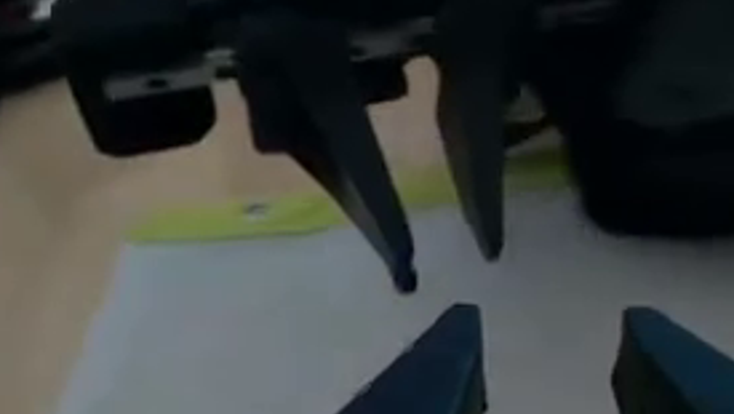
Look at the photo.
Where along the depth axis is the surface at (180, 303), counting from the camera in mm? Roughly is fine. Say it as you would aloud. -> Three hundred seventy-four millimetres
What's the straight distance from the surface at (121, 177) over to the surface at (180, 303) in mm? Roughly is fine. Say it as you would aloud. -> One hundred twenty-five millimetres
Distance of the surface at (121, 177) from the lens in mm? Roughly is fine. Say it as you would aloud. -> Four hundred seventy-four millimetres
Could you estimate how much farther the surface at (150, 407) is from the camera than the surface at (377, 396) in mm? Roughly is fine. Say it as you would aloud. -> Two hundred fifty millimetres
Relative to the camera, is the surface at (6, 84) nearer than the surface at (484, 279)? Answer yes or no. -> No
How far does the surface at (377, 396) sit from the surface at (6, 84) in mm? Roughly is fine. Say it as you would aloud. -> Five hundred eighty-six millimetres
